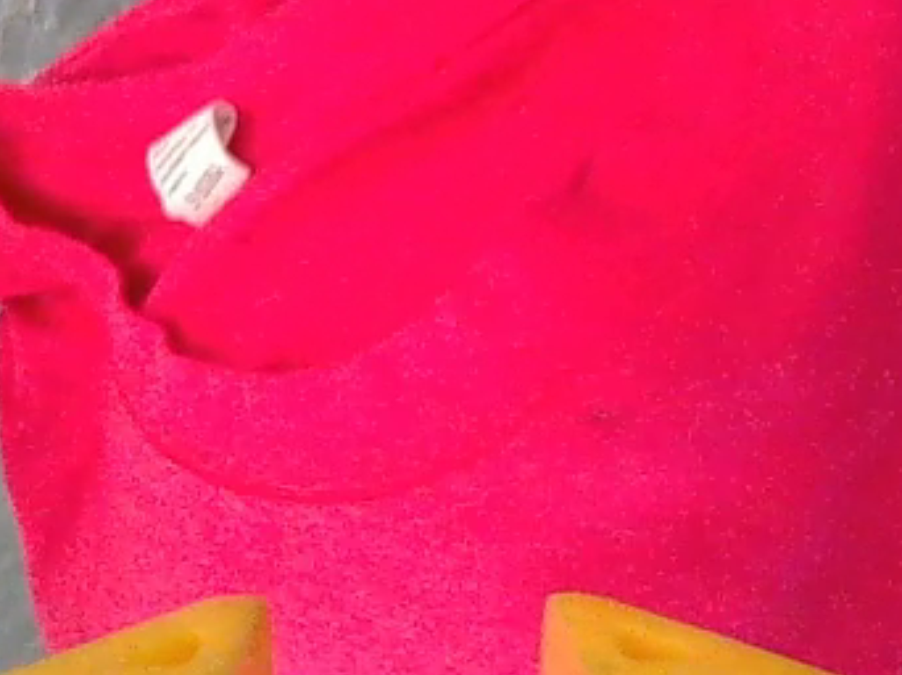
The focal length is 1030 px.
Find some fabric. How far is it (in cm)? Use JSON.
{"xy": [771, 317], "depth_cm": 15.0}
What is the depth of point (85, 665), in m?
0.076
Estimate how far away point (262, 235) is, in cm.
19.0
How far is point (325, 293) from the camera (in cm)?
18.7
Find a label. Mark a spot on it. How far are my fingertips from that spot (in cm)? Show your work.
Where the fingertips would meet: pixel (408, 642), depth ≈ 9.3 cm
Label: pixel (196, 172), depth ≈ 19.5 cm
Forward = object depth - fingertip depth = 19.5 - 9.3 = 10.2 cm
Right of the fingertips ≈ -4.0 cm
Down from the fingertips ≈ -5.1 cm
Total distance = √(forward² + right² + down²) = √(10.2² + (-4.0)² + (-5.1)²) = 12.1 cm
